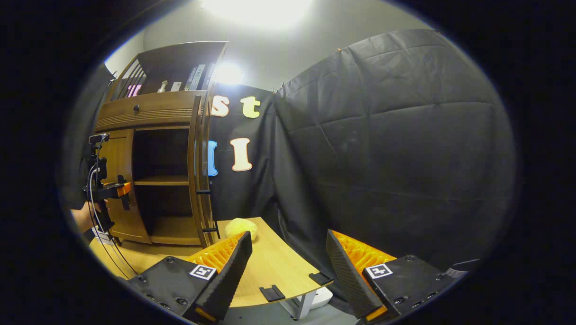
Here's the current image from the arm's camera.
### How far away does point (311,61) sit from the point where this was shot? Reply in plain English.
The depth of point (311,61) is 62.3in.

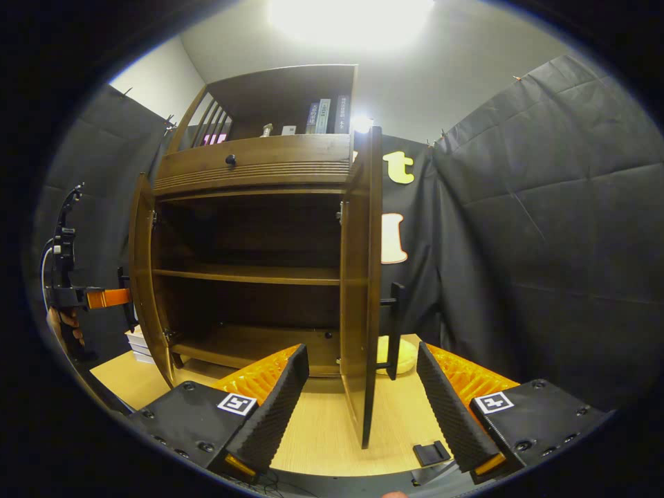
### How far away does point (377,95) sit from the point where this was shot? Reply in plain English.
The depth of point (377,95) is 55.5in.

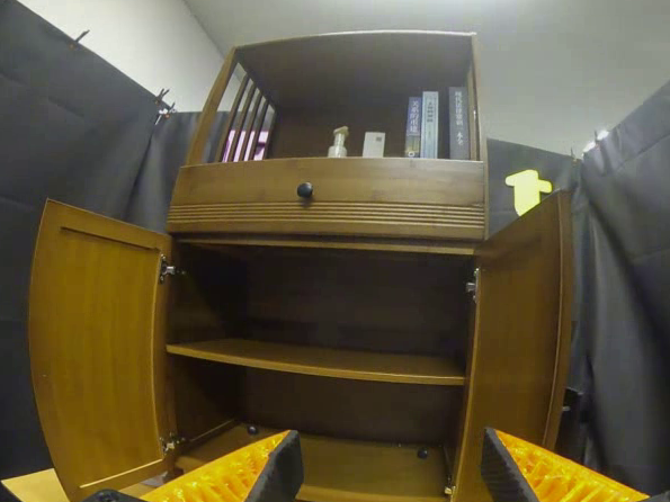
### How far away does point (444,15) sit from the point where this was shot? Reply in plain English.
The depth of point (444,15) is 57.0in.

